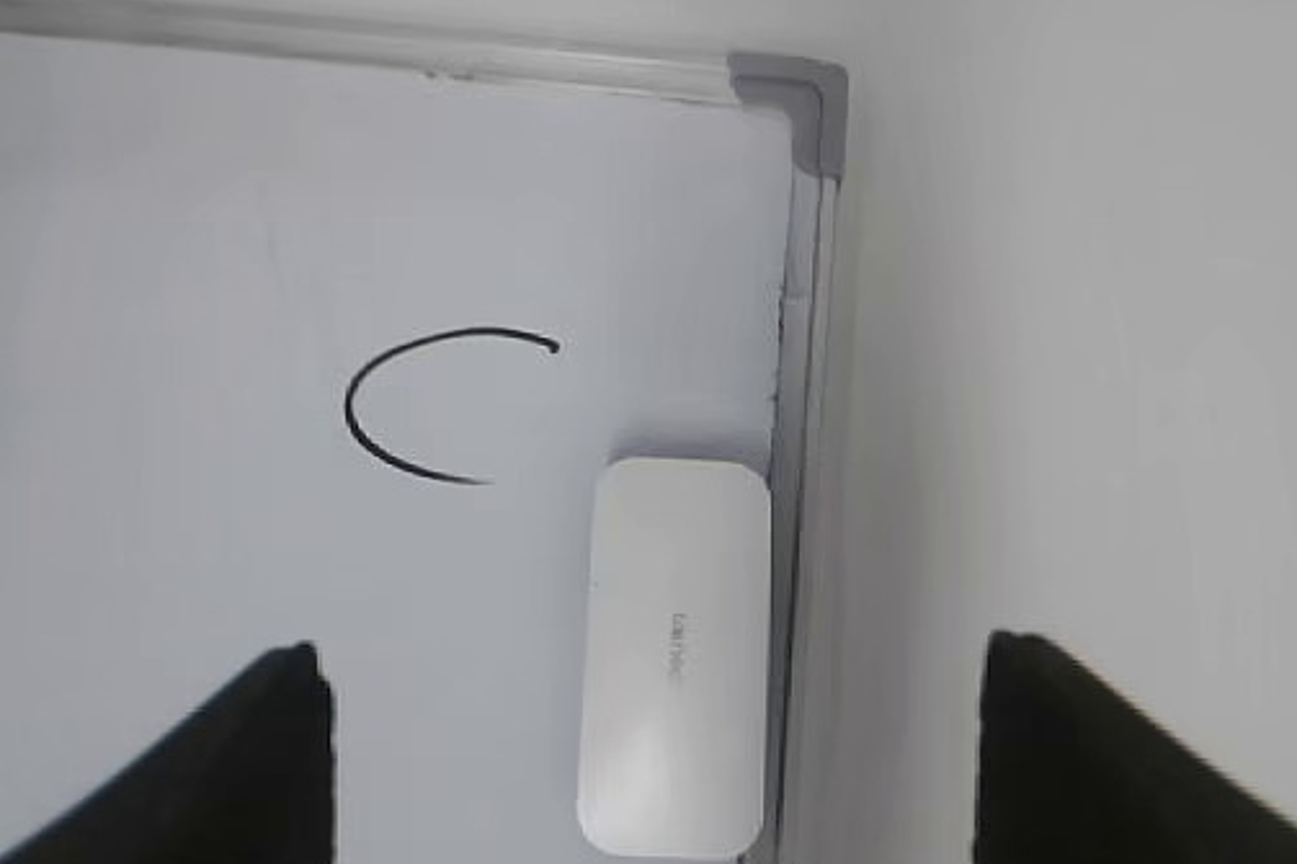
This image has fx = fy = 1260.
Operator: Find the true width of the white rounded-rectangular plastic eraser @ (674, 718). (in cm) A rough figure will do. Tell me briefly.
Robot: Roughly 6 cm.
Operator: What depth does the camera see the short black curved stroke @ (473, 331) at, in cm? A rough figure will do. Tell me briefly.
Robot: Estimated at 47 cm.
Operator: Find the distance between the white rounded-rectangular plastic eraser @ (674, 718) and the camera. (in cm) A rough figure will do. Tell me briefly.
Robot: I'd estimate 44 cm.
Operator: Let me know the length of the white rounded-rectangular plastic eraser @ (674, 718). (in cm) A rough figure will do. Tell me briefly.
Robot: It comes to about 14 cm.
